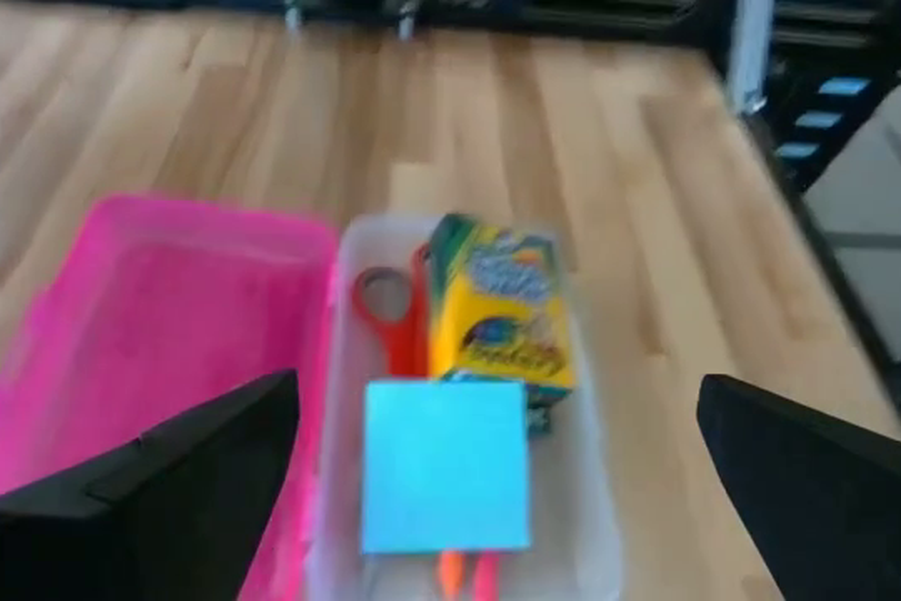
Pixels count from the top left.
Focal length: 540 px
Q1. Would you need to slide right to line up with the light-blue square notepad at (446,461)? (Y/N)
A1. N

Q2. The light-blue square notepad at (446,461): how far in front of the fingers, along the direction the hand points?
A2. approx. 11.3 cm

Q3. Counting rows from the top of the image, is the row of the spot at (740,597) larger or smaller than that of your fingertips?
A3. larger

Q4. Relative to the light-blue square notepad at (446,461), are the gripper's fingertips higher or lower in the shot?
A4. higher

